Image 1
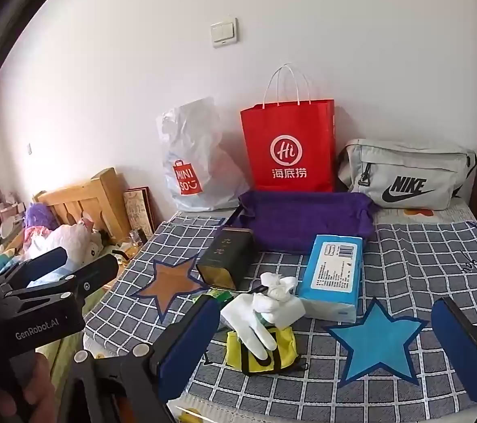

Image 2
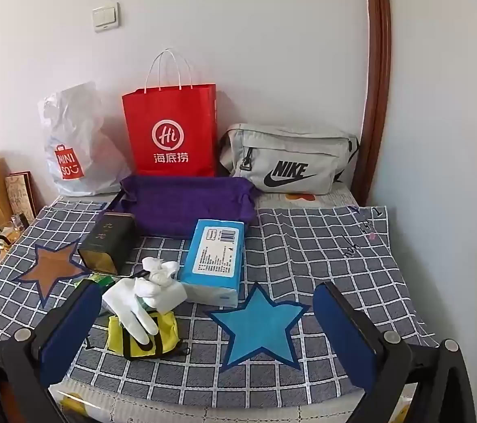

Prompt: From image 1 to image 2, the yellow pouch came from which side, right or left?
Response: right

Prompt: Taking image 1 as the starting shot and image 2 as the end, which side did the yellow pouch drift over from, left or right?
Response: right

